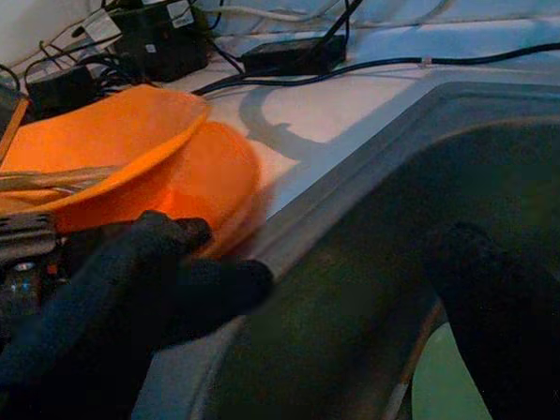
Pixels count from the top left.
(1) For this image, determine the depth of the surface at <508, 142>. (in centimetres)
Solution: approximately 28 cm
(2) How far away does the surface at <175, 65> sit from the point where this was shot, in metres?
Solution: approximately 0.58 m
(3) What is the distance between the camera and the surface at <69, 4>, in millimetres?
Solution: approximately 650 mm
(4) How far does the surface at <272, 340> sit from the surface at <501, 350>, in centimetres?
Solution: approximately 14 cm
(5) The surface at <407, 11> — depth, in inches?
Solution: approximately 16 in
